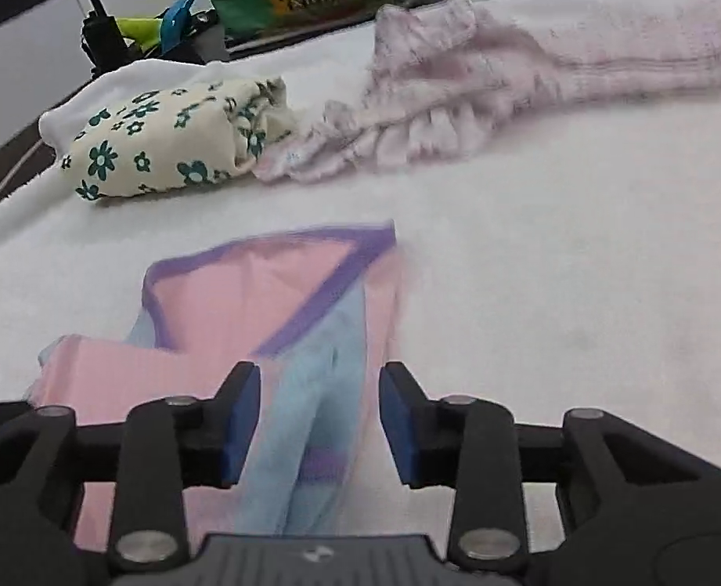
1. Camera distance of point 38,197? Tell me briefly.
Point 38,197 sits about 475 millimetres away.
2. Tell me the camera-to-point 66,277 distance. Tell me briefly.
Somewhere near 365 millimetres.
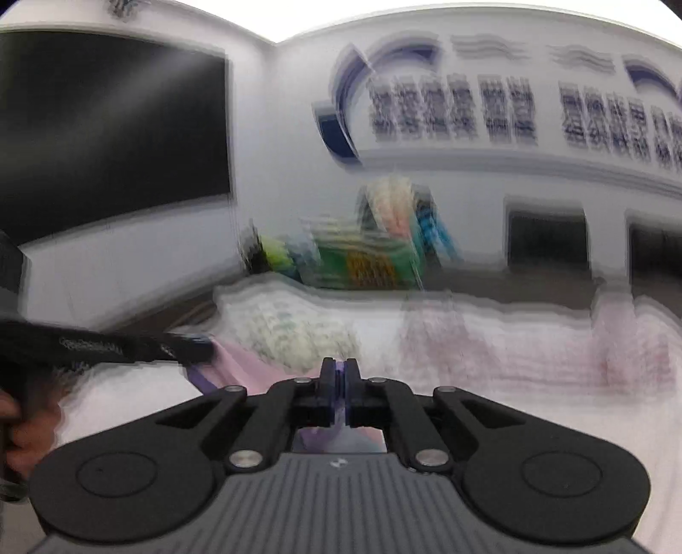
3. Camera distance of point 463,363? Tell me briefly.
Point 463,363 sits about 431 millimetres away.
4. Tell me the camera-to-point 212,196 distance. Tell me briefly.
Somewhere near 2401 millimetres.
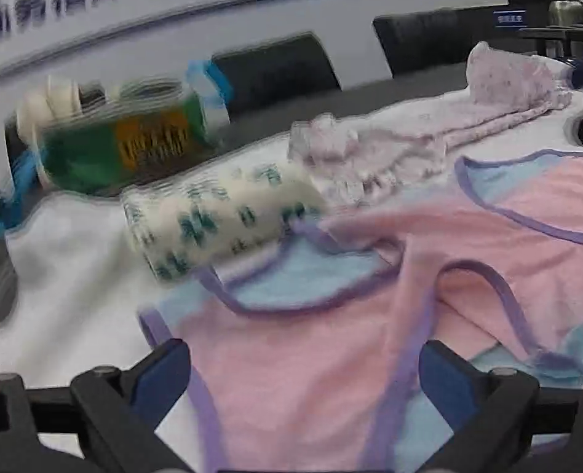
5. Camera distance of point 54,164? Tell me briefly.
Point 54,164 sits about 695 millimetres away.
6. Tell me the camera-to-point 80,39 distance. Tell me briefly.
Somewhere near 2202 millimetres.
